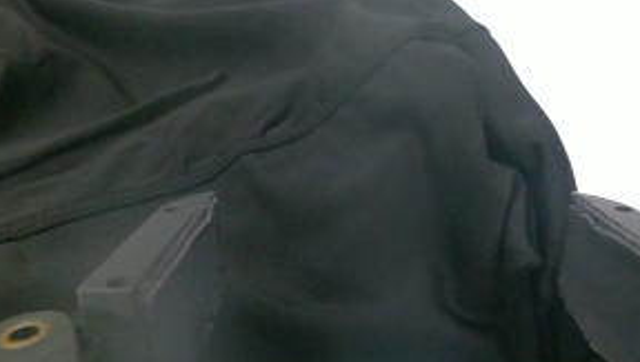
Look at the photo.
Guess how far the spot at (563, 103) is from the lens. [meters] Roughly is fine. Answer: 0.17 m
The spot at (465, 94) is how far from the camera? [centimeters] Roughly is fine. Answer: 16 cm
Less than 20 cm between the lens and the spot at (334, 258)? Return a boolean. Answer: true
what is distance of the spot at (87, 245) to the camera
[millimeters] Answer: 147 mm
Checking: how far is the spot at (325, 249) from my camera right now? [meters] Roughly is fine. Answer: 0.14 m
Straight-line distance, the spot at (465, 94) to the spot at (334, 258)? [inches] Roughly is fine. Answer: 3 in
